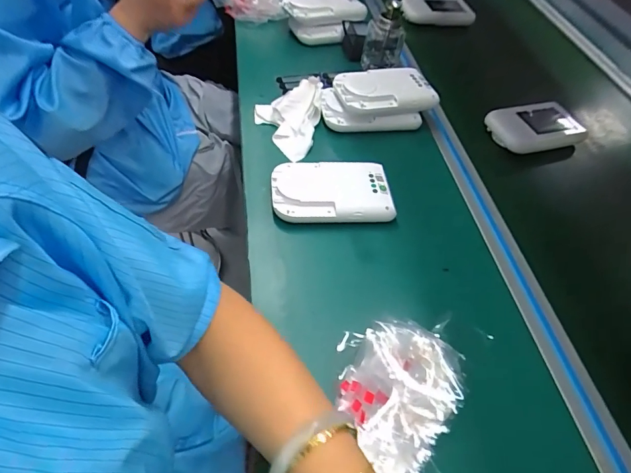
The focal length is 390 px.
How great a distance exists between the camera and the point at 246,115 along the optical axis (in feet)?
2.054

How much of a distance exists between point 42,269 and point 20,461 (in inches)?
3.07

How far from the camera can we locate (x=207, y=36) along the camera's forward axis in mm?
1045

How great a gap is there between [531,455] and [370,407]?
27.3 cm

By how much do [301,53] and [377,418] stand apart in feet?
2.256

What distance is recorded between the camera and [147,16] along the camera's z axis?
57.5cm

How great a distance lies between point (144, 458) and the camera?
21.1 cm

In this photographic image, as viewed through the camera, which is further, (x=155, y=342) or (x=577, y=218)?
(x=577, y=218)

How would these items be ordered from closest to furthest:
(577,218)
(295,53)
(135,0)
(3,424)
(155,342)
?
(3,424) → (155,342) → (135,0) → (295,53) → (577,218)

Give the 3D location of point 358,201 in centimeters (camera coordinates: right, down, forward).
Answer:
(5.4, -4.4, 49.0)

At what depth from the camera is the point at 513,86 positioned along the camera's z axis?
1227 mm

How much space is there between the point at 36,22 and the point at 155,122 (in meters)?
0.270

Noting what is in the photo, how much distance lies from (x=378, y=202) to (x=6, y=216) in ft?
1.288

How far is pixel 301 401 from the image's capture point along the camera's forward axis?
262 mm

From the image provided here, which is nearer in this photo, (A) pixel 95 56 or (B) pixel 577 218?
(A) pixel 95 56

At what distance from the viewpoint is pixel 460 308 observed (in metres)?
0.471

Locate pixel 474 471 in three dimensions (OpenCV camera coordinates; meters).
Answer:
(0.201, 0.298, 0.499)

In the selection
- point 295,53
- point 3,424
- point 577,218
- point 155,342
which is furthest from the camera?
point 577,218

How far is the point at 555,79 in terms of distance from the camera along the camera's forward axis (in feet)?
3.833

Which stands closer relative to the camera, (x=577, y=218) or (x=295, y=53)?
(x=295, y=53)

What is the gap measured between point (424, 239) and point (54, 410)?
40.5cm

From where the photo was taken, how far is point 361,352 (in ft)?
1.254

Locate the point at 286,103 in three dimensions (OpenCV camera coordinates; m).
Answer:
(-0.044, -0.201, 0.593)
